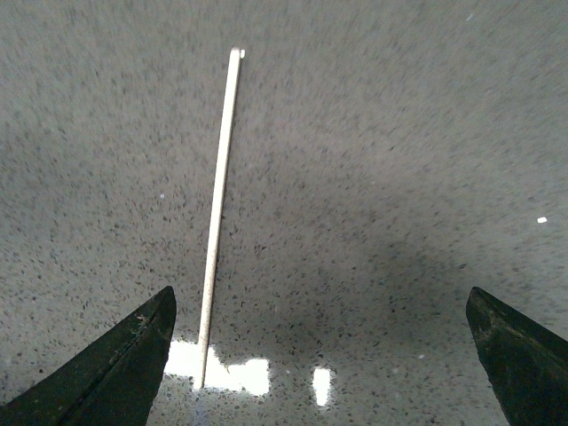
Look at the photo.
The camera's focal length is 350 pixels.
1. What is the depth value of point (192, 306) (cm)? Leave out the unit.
22.3
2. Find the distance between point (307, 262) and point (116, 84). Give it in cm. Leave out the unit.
18.9
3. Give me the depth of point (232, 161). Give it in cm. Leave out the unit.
24.4
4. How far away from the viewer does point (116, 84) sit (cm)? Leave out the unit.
25.7
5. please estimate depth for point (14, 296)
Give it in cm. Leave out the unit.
22.4
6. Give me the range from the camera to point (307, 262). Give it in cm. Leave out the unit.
23.0
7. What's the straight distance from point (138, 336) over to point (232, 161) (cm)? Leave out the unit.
17.9
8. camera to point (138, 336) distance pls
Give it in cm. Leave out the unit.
7.8
